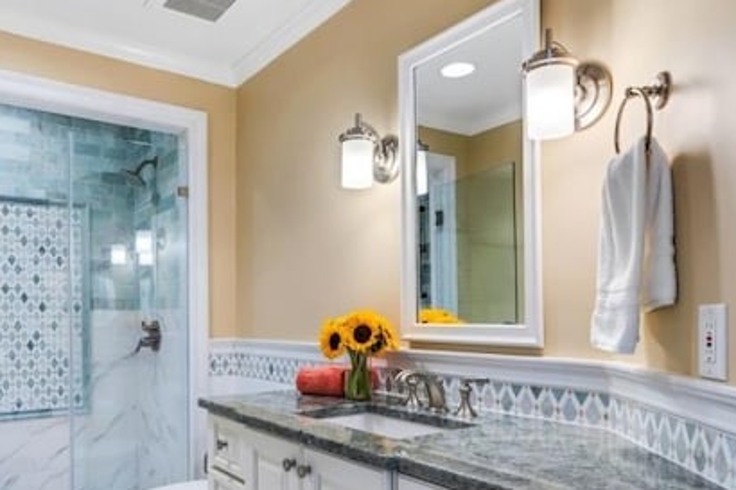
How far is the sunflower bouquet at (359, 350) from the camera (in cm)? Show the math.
Edge pixels: (359, 309), (359, 400)
Real size ≈ 30.5 cm
Size in the image = 400 − 309 = 91 px
Focal length ≈ 600 px
Distance = focal length × real size / size in the image = 600 × 30.5 / 91 = 201.1 cm
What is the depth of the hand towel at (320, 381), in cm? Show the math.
Edge pixels: (294, 378), (345, 381)
Real size ≈ 18.3 cm
Size in the image = √((345 − 294)² + (381 − 378)²) = 51 px
Distance = focal length × real size / size in the image = 600 × 18.3 / 51 = 215.3 cm
